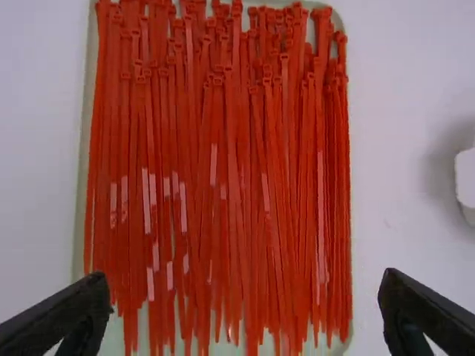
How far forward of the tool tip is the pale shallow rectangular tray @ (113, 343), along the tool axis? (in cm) 9.4 cm
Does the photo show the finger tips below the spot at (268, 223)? Yes
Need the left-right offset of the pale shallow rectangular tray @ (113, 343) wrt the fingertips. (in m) Left 0.116 m
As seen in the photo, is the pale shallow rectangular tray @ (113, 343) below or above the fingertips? Below
